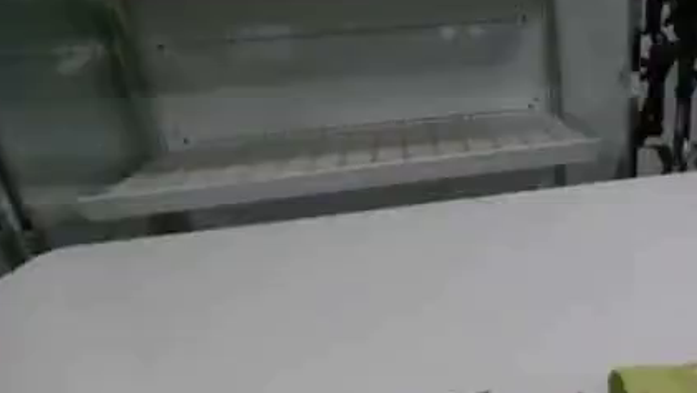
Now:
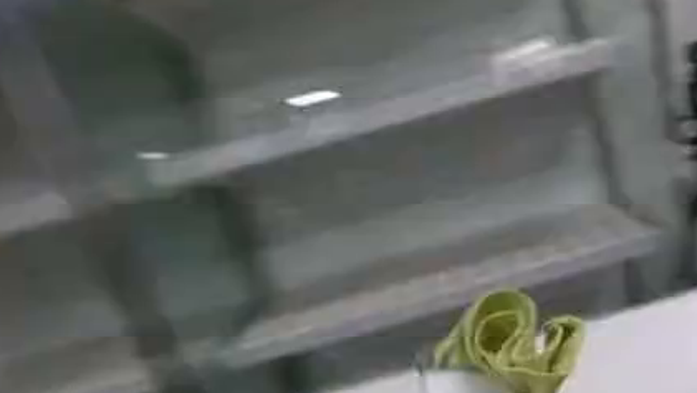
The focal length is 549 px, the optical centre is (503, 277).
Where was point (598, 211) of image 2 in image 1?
[536, 115]
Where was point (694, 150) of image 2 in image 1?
[644, 71]
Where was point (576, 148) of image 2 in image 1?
[524, 46]
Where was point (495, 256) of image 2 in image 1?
[420, 143]
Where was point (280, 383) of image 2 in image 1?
hidden
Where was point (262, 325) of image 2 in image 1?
[139, 179]
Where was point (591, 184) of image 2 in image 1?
[533, 88]
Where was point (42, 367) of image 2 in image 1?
out of view
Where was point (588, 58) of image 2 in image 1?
out of view
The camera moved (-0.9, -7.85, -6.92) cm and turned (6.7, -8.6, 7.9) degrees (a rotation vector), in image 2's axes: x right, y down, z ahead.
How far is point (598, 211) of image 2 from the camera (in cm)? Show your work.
In image 1: (536, 115)
Lens distortion: small
Corrected for the turn = (536, 115) rotated by (-6.7, 8.6, -7.9) degrees = (600, 172)
Parallax in y = 172 - 211 = -39 px
Pixels from centre = 172 - 277 = -105 px
Depth = (focal length * move down - pixels from centre * move ahead) / parallax = (549 * (-7.85) - (-105) * (-6.92)) / (-39) = (-4309.65 - 726.6) / (-39) = -5036.25 / (-39) = 129.1 cm
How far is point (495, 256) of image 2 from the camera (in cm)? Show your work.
In image 1: (420, 143)
Lens distortion: small
Corrected for the turn = (420, 143) rotated by (-6.7, 8.6, -7.9) degrees = (491, 217)
Parallax in y = 217 - 256 = -39 px
Pixels from centre = 217 - 277 = -60 px
Depth = (focal length * move down - pixels from centre * move ahead) / parallax = (549 * (-7.85) - (-60) * (-6.92)) / (-39) = (-4309.65 - 415.2) / (-39) = -4724.85 / (-39) = 121.2 cm
